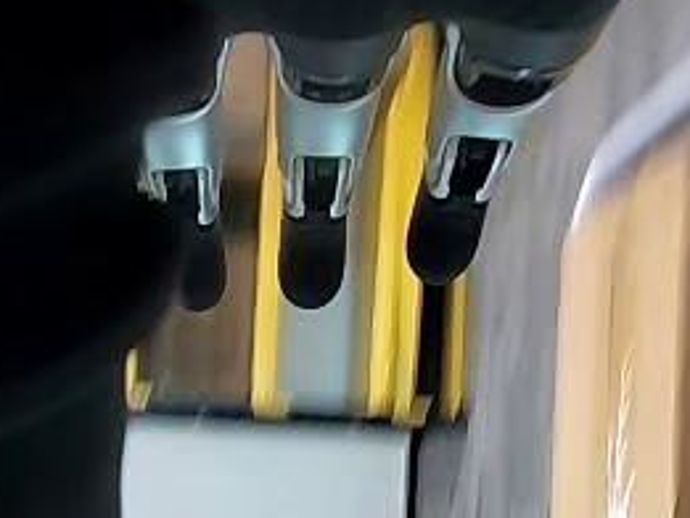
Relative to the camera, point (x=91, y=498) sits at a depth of 73 millimetres.
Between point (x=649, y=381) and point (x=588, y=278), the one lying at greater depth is point (x=588, y=278).
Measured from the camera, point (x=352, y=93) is 110 millimetres away.
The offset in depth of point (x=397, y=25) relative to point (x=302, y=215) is -80 millimetres.
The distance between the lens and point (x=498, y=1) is 70 millimetres.
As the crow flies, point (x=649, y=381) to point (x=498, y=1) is 434 millimetres.
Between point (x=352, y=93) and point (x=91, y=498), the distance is 62 millimetres.
